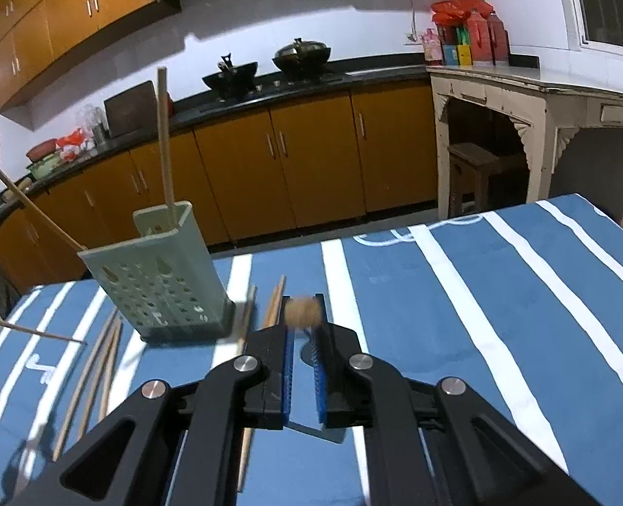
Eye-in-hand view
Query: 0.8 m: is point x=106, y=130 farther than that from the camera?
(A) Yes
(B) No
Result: (A) Yes
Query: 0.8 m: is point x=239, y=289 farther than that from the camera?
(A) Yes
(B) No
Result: (B) No
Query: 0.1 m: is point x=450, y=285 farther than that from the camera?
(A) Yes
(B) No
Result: (A) Yes
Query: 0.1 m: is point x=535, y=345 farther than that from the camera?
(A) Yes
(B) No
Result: (A) Yes
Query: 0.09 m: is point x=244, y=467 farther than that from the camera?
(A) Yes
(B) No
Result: (A) Yes
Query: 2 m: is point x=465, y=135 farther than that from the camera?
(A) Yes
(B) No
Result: (B) No
